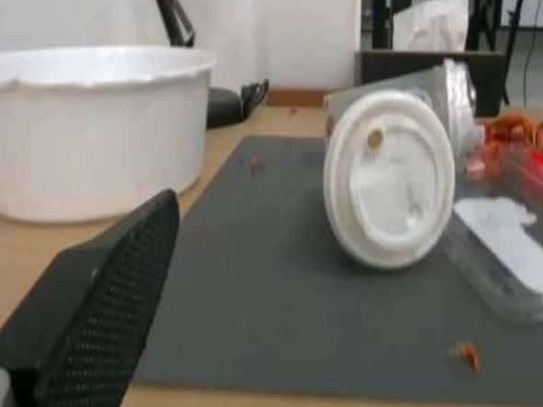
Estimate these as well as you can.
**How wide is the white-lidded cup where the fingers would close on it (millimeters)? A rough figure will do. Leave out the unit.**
88

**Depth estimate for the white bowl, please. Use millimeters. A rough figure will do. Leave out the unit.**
335

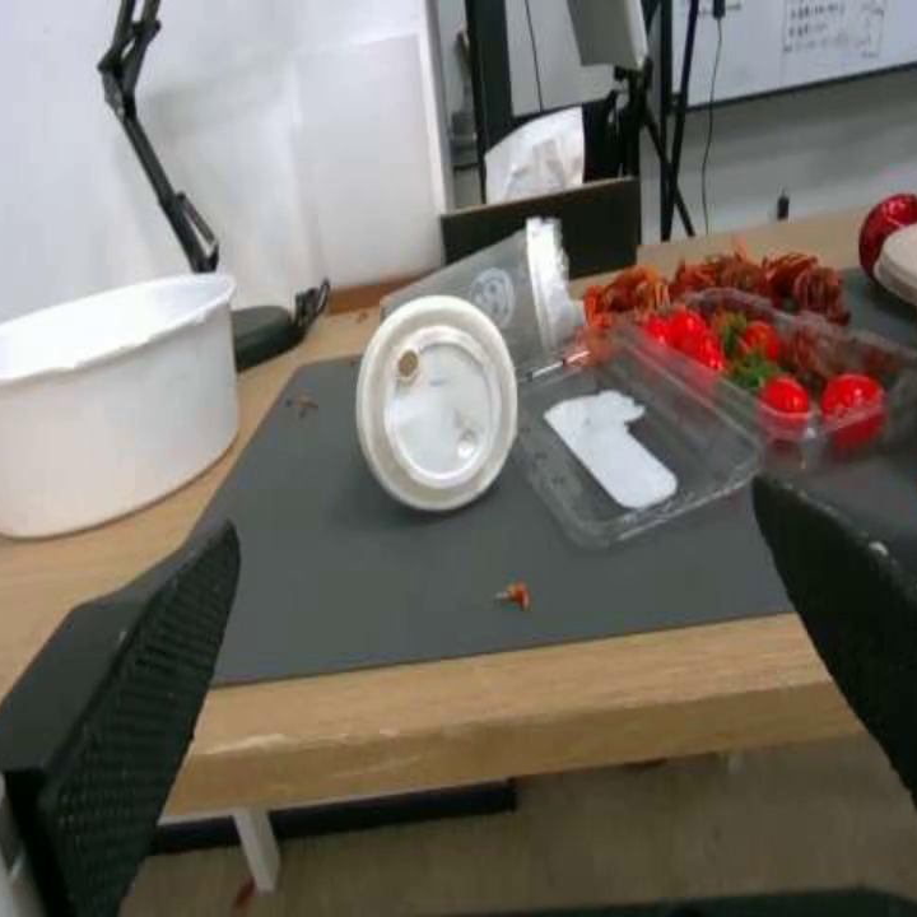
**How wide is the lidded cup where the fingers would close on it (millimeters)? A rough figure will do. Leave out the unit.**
89

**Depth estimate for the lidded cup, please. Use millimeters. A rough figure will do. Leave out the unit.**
334

